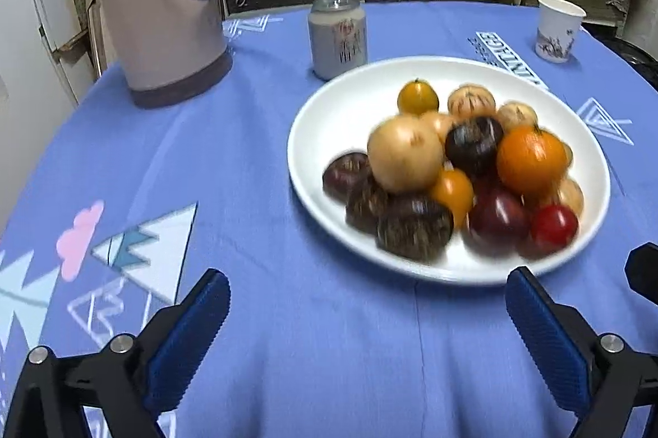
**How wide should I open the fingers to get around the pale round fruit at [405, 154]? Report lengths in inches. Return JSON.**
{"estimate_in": 1.7}

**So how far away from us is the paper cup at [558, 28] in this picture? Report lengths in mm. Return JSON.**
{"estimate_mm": 392}

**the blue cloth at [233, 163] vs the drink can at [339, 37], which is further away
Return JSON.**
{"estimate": "drink can"}

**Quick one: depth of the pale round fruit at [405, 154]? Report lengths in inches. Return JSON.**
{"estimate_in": 7.3}

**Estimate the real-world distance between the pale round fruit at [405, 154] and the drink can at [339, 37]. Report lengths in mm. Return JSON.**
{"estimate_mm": 217}

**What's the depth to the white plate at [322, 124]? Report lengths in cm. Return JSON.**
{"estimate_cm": 29.2}

